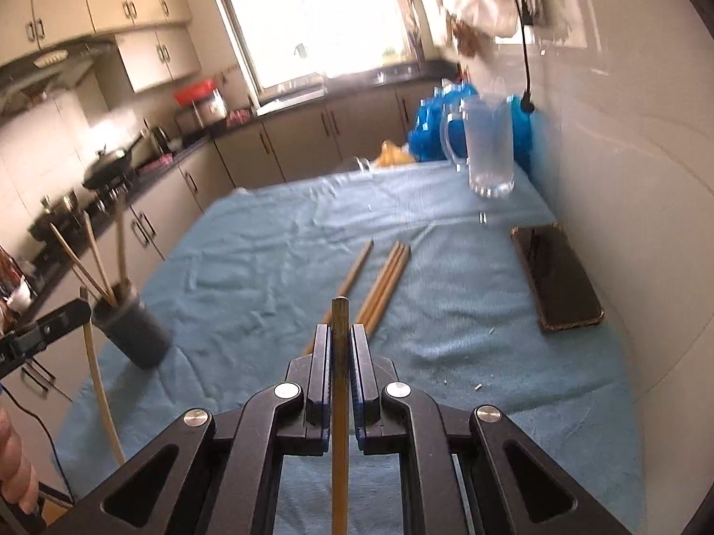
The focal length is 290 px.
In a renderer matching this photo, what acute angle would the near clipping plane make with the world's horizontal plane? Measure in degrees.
49
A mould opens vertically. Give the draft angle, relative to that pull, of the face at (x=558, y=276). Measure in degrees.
86
